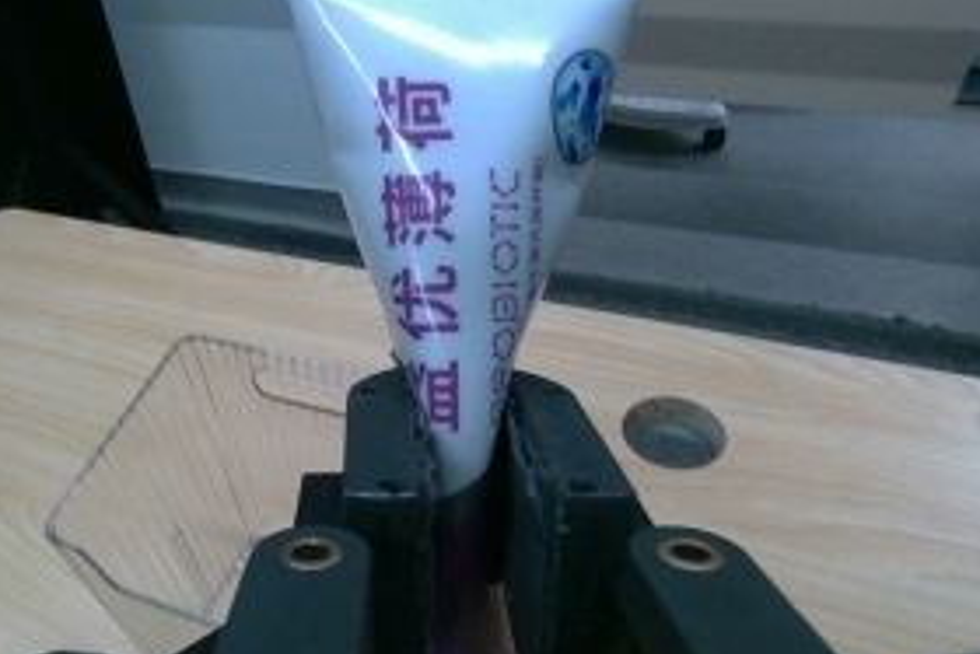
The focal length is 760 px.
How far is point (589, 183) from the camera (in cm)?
167.1
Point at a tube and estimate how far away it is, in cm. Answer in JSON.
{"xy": [460, 229], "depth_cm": 7.9}
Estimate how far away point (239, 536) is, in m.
0.340
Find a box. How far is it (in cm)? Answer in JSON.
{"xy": [176, 473], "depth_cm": 29.1}
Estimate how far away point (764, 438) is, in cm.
37.1
